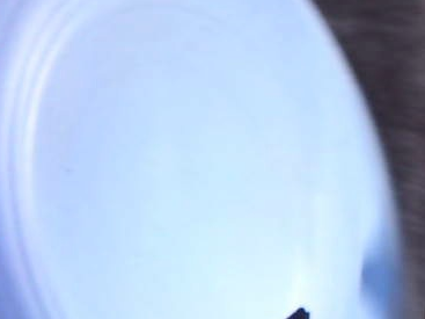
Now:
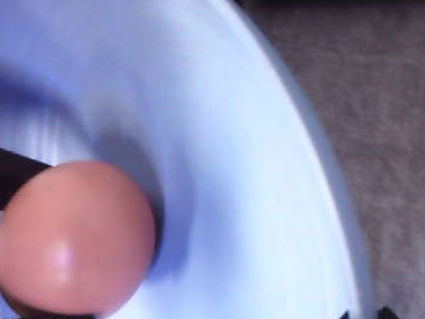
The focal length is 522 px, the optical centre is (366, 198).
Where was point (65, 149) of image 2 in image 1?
out of view
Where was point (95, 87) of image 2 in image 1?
out of view
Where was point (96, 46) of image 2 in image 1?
out of view
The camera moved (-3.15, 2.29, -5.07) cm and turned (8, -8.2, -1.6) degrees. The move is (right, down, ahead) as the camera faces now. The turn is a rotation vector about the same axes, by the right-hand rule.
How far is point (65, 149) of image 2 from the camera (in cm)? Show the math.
In image 1: out of view, so can't triangulate
Estimated depth ≈ 19.7 cm
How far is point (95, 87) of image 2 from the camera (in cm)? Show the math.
In image 1: out of view, so can't triangulate
Estimated depth ≈ 17.5 cm
